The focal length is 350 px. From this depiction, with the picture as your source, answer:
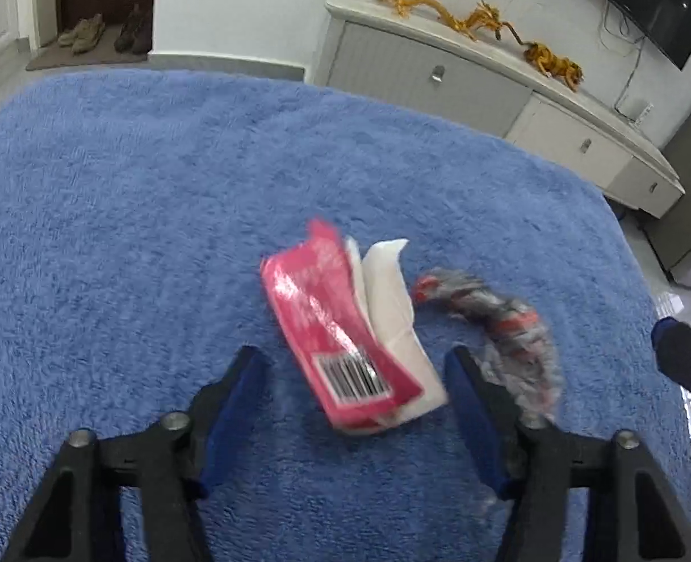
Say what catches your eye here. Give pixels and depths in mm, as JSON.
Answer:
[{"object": "pink wrapper", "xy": [329, 332], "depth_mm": 113}, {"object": "blue rug", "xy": [93, 229], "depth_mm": 131}]

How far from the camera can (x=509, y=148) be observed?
255mm

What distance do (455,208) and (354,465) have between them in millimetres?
151

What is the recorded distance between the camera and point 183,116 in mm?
184

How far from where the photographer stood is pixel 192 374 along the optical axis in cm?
11.5

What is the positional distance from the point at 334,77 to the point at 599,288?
830 millimetres

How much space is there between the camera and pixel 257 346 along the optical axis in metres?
0.127

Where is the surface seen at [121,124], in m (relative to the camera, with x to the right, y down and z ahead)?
(-0.142, -0.095, 0.169)

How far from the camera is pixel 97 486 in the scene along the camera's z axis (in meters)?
0.056

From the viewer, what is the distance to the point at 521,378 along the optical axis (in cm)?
12.3

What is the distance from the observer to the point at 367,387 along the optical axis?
0.107 meters

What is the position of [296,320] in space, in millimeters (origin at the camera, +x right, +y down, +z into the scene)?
(-17, 14, 117)

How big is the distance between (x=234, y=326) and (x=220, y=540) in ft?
0.265

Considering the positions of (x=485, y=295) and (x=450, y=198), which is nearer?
(x=485, y=295)

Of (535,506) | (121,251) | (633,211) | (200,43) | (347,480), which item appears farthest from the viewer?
(633,211)

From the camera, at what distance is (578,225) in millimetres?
234

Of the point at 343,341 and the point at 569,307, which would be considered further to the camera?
the point at 569,307

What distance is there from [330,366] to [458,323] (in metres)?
0.072
